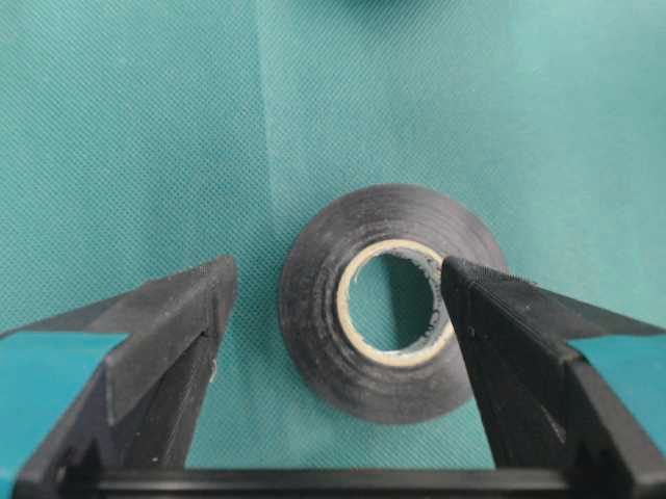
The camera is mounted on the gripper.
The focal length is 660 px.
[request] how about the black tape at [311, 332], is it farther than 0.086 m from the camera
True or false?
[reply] true
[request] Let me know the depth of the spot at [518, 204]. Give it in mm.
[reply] 223 mm
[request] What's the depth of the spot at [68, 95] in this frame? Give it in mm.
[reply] 207 mm
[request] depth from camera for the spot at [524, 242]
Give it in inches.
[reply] 8.7 in
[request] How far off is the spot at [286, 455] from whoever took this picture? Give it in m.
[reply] 0.201 m
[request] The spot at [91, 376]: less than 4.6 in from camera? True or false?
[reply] true
